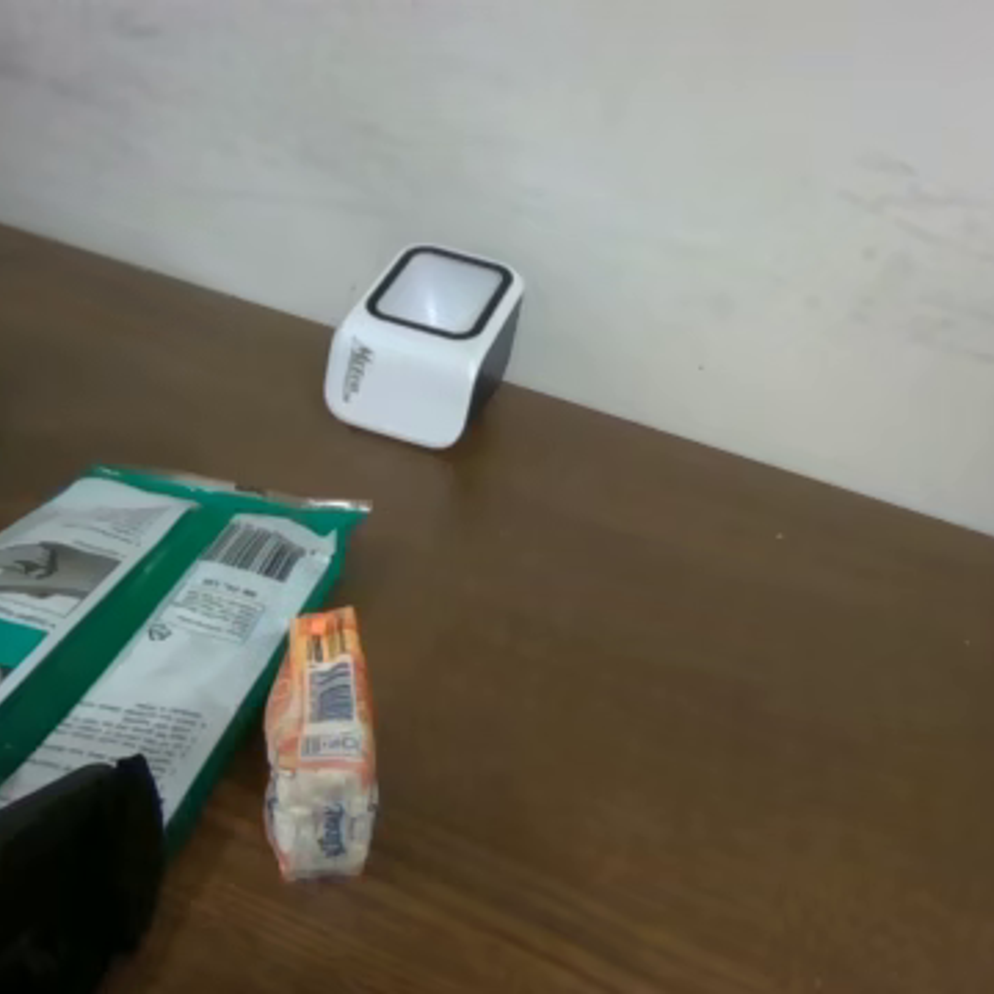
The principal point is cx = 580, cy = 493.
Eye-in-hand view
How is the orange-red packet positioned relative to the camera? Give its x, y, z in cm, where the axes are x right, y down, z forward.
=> (-7.5, 9.3, 26.1)
